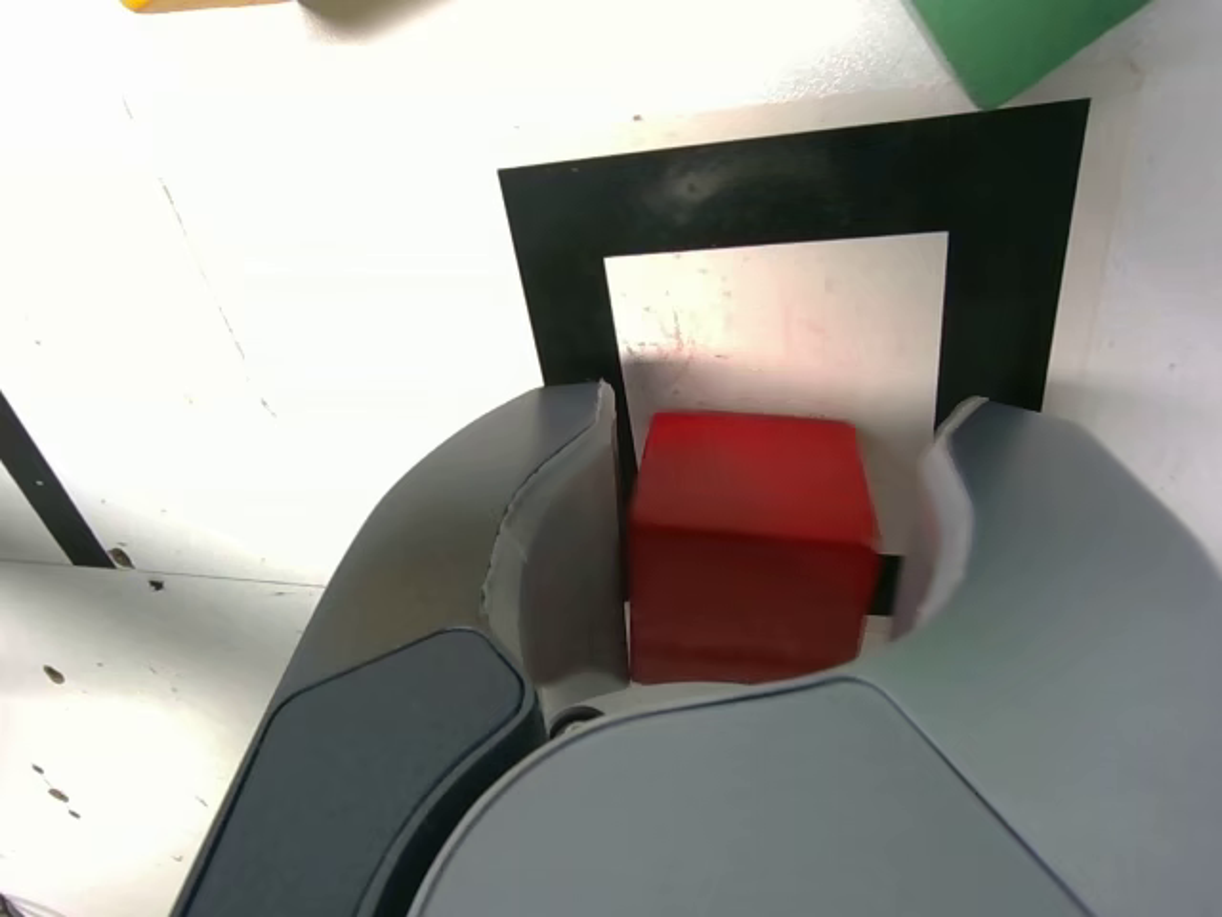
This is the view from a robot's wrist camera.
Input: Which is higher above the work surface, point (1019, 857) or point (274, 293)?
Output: point (1019, 857)
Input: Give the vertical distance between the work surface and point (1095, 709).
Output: 9.0cm
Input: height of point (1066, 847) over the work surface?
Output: 10.2cm
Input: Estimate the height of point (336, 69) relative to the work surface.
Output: 0.0cm
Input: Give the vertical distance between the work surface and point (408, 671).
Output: 9.4cm
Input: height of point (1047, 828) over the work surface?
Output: 10.1cm
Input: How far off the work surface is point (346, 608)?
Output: 8.8cm
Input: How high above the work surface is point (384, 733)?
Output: 10.1cm
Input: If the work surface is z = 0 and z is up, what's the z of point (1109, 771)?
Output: 9.5cm
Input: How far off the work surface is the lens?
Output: 13.6cm
